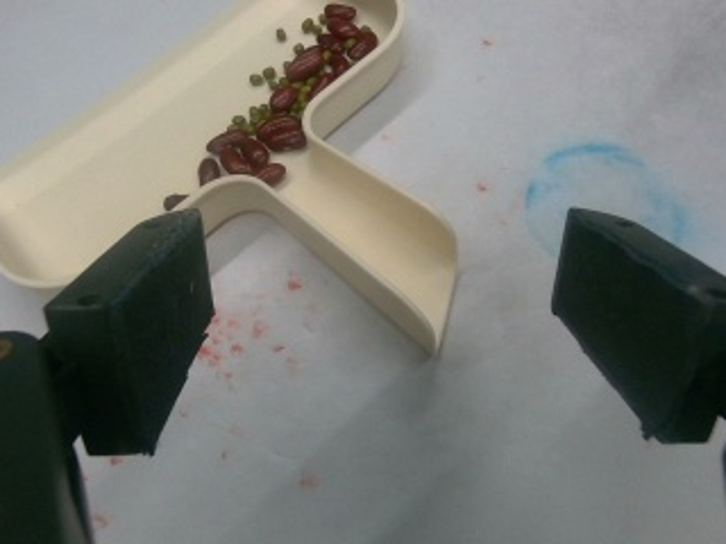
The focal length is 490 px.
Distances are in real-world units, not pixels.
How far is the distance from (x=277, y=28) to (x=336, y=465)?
0.189m

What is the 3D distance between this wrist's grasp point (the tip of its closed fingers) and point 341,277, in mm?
50

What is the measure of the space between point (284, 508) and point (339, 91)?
136mm

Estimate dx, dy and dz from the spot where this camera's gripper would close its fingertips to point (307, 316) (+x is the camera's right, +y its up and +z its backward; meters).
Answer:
(-0.021, -0.018, -0.043)

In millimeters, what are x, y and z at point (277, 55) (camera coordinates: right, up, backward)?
(-37, 94, -212)

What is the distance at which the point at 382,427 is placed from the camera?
0.132 meters

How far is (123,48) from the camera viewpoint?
0.233 meters

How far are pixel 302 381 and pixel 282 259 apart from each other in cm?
4.2

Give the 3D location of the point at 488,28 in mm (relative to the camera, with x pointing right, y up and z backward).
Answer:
(51, 100, -201)

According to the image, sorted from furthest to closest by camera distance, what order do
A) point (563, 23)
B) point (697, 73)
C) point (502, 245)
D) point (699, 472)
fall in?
point (563, 23) > point (697, 73) > point (502, 245) > point (699, 472)

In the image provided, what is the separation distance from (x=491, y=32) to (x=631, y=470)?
0.166 m

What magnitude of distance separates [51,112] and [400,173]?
0.164 m

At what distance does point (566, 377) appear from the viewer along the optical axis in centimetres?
13.1

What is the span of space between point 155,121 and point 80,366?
16.1 cm

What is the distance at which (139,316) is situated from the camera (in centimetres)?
7.4

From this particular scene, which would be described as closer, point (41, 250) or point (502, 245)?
point (502, 245)

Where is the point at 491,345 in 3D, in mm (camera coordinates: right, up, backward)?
(36, -21, -138)

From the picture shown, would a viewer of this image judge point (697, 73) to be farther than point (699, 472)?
Yes

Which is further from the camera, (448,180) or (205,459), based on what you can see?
(448,180)

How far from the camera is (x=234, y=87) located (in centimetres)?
20.6

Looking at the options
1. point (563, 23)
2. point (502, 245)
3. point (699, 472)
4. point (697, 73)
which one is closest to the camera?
point (699, 472)

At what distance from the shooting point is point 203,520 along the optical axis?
127mm

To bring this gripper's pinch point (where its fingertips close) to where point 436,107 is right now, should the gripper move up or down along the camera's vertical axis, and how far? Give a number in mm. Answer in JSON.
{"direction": "up", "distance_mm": 57}

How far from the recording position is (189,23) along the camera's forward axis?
23.5cm

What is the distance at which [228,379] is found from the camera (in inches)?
5.69

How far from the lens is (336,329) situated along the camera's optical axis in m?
0.147

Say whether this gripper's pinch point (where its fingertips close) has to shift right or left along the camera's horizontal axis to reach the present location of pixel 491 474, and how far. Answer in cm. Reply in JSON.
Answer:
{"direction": "right", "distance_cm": 2.8}
